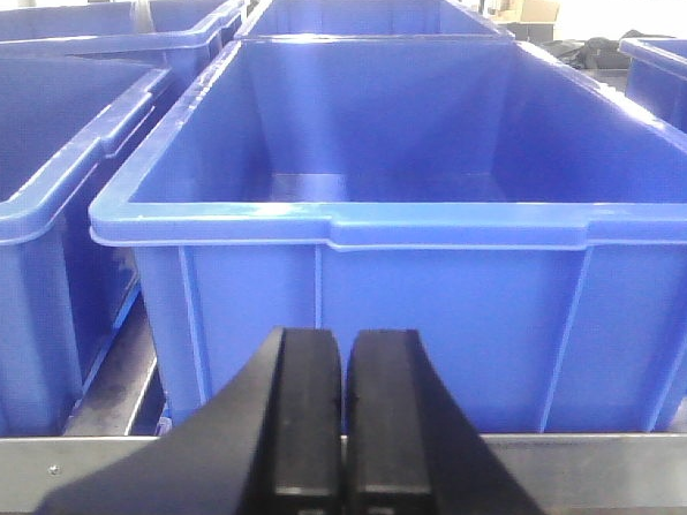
Can you measure pixel (10, 494) to the blue bin at (354, 233)? Use a full sentence. Measured in 3D, the distance from pixel (10, 494) to the blue bin at (354, 233) is 268 millimeters.
Depth to the blue bin at (354, 233), please. Use a full sentence. The blue bin at (354, 233) sits 274 millimeters from the camera.
Could you tell me how far apart pixel (8, 398) and pixel (317, 332) really are? Use a full sentence. Going straight from pixel (8, 398) to pixel (317, 332) covers 296 millimeters.
State how much farther from the camera pixel (58, 142) is than pixel (8, 398). Use a full sentence. The depth of pixel (58, 142) minus the depth of pixel (8, 398) comes out to 250 millimeters.
Tell which is farther away: pixel (323, 198) or pixel (457, 339). Use a full sentence. Of the two, pixel (323, 198) and pixel (457, 339), the farther is pixel (323, 198).
Looking at this photo, would you say pixel (10, 494) is nearer to the camera than pixel (317, 332)? nope
From this vantage point, how far off is pixel (23, 509)? Use a full sentence. The distance from the camera to pixel (23, 509) is 350 millimeters.
Work out how far pixel (457, 339) is from pixel (323, 198). Use a full sentence. In the real scene, pixel (457, 339) and pixel (323, 198) are separated by 386 millimeters, point to point.
